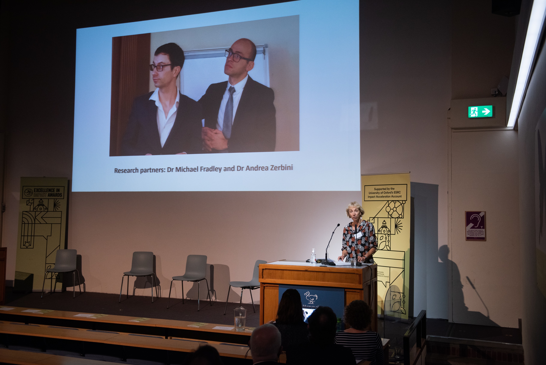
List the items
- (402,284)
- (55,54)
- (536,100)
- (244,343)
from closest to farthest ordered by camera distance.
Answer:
(536,100) → (244,343) → (402,284) → (55,54)

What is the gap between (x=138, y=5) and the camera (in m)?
7.20

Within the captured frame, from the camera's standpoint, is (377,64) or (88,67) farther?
(88,67)

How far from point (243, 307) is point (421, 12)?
14.8 ft

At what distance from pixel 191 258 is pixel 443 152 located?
3813mm

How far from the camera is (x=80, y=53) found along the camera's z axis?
7.34 m

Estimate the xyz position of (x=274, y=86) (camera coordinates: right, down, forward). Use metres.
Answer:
(0.03, -1.37, 6.28)

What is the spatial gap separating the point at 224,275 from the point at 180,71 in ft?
10.4

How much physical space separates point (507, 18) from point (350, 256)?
3.51 meters

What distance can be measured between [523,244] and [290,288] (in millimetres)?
2304

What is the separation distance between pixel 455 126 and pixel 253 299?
3.64 meters

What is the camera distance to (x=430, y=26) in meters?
5.74

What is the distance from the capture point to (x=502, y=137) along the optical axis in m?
5.35

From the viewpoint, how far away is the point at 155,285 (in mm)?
6883

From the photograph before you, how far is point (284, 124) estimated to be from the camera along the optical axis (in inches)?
245

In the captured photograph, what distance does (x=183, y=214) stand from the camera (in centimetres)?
677

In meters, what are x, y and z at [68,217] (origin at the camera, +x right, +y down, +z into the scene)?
(-3.50, 0.60, 7.48)

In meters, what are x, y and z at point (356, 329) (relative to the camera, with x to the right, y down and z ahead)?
(0.50, 0.88, 2.62)

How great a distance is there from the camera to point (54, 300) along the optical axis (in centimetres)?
661

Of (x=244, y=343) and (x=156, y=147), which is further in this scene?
(x=156, y=147)

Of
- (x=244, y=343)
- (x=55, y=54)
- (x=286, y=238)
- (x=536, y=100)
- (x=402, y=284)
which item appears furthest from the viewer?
(x=55, y=54)

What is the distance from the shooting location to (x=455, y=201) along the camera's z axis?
552 centimetres

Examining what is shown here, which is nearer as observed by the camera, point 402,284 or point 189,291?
point 402,284
